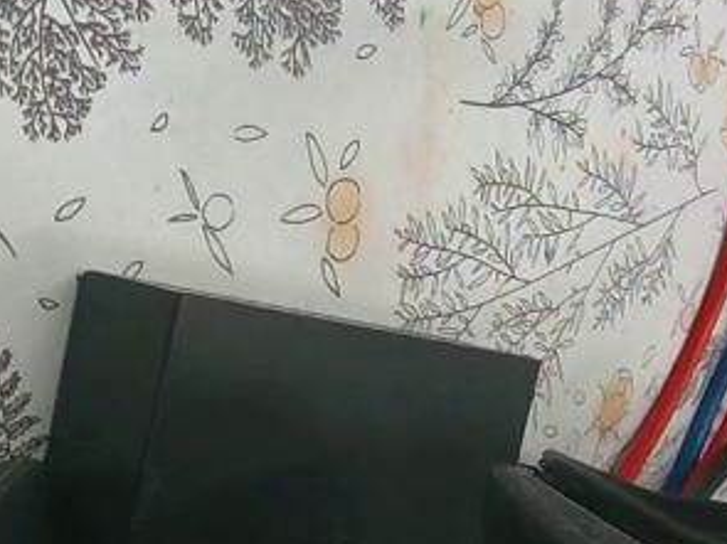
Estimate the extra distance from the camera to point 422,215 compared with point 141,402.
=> 79 mm.
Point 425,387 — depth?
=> 177 mm.
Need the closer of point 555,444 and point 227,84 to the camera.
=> Point 227,84.
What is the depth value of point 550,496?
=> 127 mm.
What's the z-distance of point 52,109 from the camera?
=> 142 mm.
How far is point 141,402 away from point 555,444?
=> 164 mm.
